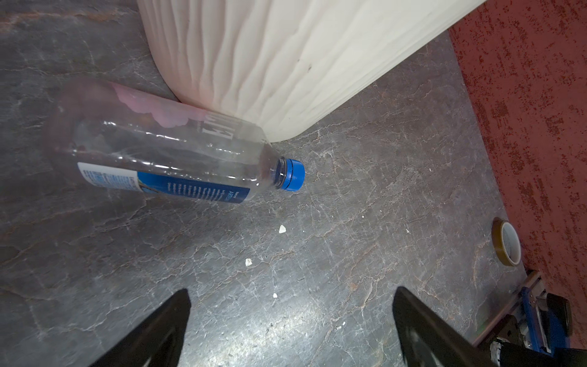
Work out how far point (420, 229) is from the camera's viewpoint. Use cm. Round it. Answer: 34 cm.
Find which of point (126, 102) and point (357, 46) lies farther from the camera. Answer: Point (126, 102).
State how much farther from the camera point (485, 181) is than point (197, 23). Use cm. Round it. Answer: 37 cm.
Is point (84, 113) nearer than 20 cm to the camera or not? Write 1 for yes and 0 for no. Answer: 1
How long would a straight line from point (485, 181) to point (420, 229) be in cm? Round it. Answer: 29 cm.
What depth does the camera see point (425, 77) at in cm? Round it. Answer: 46 cm.
